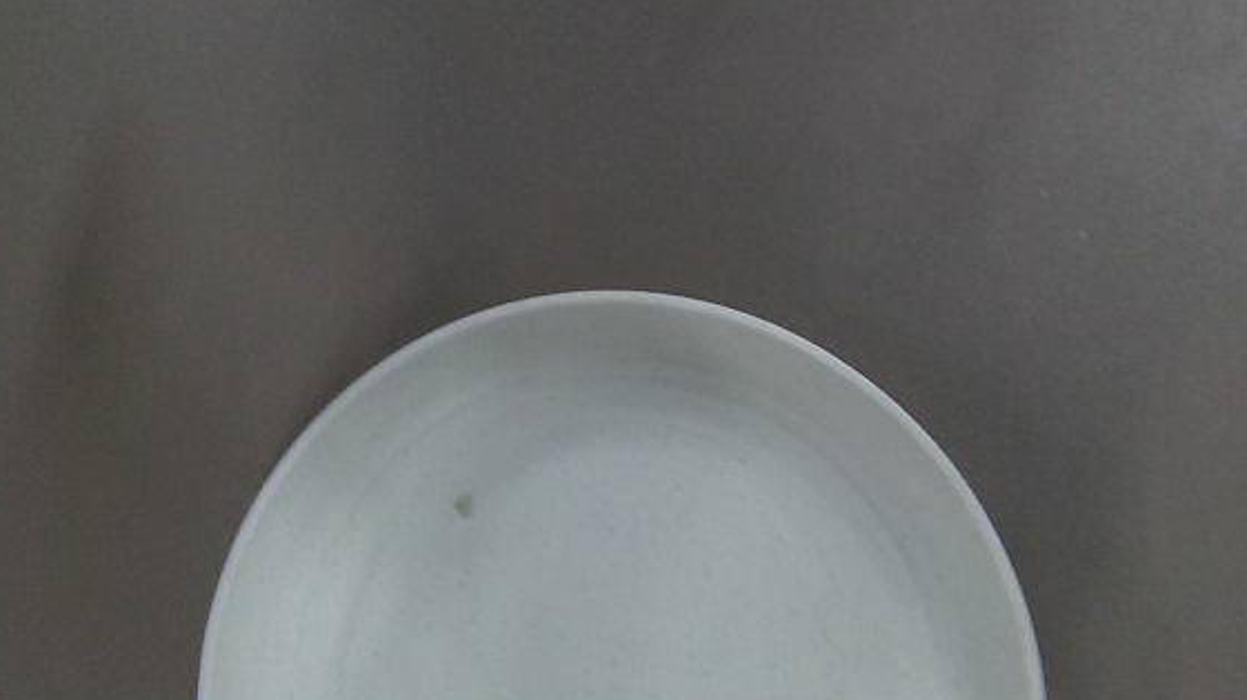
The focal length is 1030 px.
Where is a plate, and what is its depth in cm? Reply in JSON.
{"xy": [621, 661], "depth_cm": 23.7}
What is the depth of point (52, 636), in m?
0.250
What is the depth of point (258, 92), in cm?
26.1
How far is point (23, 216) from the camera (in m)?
0.262
